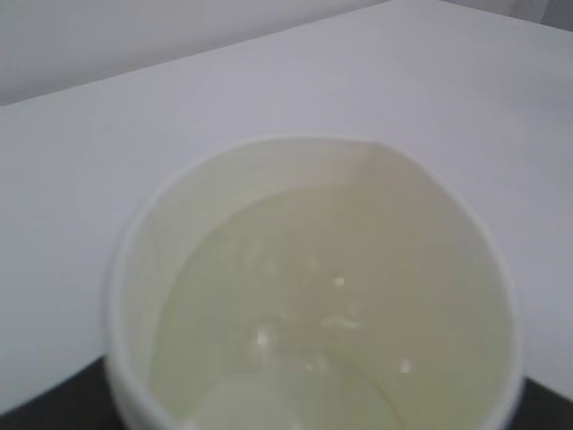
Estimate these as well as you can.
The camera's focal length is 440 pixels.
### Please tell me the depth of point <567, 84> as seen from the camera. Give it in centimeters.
44.1

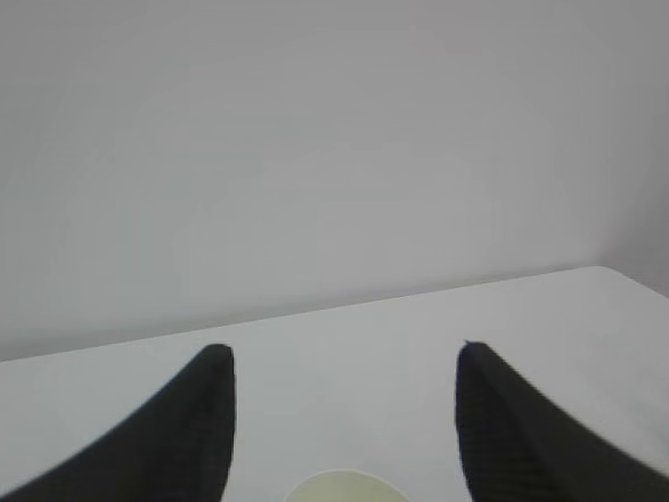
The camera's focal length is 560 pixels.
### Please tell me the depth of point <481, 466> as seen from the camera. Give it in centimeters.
10.3

